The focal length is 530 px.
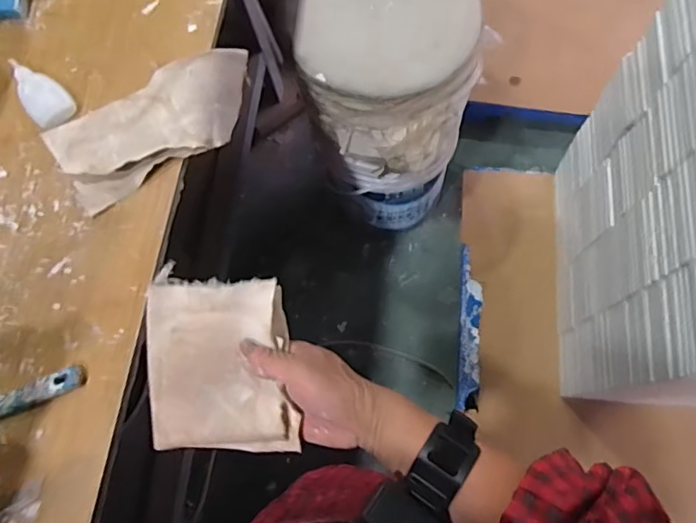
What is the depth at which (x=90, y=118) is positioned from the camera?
582 mm

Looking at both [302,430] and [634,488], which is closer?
[634,488]

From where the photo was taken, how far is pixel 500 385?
1051mm

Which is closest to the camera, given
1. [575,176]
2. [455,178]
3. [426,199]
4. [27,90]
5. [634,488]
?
[634,488]

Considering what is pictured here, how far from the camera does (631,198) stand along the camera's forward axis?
0.752 m

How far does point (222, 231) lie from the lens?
1165 millimetres

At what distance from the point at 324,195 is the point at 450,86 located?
0.602m

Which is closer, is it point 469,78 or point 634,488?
point 634,488

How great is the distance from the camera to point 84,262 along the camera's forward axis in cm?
54.0

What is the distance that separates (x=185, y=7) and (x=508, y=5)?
1.059m

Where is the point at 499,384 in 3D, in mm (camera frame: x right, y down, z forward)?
(311, 249, 1051)

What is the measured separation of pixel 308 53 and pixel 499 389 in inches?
28.50

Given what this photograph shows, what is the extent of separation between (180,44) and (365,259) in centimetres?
77.2

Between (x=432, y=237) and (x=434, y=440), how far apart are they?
99.1cm

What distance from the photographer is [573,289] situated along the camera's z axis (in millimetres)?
991

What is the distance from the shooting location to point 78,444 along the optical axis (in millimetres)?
495

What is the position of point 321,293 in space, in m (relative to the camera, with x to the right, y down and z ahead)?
(-0.057, 0.079, 1.313)

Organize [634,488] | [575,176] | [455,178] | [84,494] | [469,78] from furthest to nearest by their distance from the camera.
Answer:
1. [455,178]
2. [575,176]
3. [469,78]
4. [84,494]
5. [634,488]

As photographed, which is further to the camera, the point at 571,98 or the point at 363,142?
the point at 571,98

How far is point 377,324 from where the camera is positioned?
1.271 meters

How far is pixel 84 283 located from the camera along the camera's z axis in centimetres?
53.5

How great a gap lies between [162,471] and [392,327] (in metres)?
0.558

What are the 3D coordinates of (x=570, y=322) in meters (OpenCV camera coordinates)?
(0.440, 0.120, 0.998)
